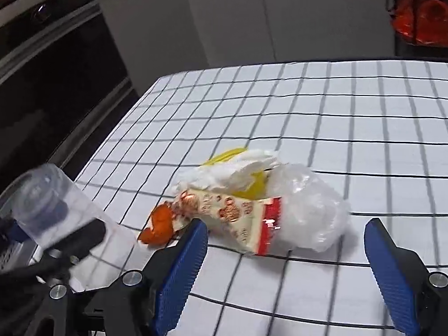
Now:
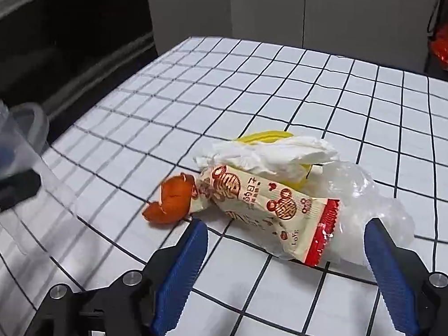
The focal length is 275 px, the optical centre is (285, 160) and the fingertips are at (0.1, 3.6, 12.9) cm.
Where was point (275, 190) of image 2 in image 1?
[221, 200]
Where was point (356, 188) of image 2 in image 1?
[297, 184]
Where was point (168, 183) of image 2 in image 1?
[155, 212]
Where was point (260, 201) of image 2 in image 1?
[213, 211]
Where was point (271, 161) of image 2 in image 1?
[218, 178]
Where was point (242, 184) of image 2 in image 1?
[200, 201]
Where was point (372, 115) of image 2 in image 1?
[324, 112]
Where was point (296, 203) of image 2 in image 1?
[238, 207]
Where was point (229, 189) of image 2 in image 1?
[191, 206]
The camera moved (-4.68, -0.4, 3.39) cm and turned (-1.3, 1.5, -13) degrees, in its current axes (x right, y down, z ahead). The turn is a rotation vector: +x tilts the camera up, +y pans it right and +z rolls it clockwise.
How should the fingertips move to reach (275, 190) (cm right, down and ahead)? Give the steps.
In image 1: (221, 200)
Lens distortion: small
Corrected for the turn = (221, 200) rotated by (1.3, -1.5, 13) degrees = (207, 178)
Shift in x = 207 - 275 = -68 px
Pixels from centre = 207 - 285 = -78 px
Depth = (focal length · move right - pixels from centre · move ahead) / shift = (275 · (-4.68) - (-78) · 3.39) / (-68) = (-1287 - (-264.42)) / (-68) = -1022.58 / (-68) = 15.0 cm
Right of the camera = (x - centre x) · depth / focal length = (275 - 285) · 15.0 / 275 = -0.5 cm
Down from the camera = (y - centre y) · depth / focal length = (190 - 160) · 15.0 / 275 = 1.6 cm
Offset = (right, down, depth) - fingertips = (-0.5, 1.6, 15.0) - (0.1, 3.6, 12.9) = (-0.6, -2.0, 2.1) cm
Would closing now pinch that exact spot? no
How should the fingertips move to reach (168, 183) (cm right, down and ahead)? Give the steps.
In image 1: (155, 212)
Lens distortion: too large to triangulate
Estimated depth ≈ 20.1 cm
Right of the camera ≈ -9.2 cm
Down from the camera ≈ 1.8 cm
Offset = (right, down, depth) - fingertips = (-9.2, 1.8, 20.1) - (0.1, 3.6, 12.9) = (-9.3, -1.8, 7.2) cm
Would closing now pinch that exact spot? no
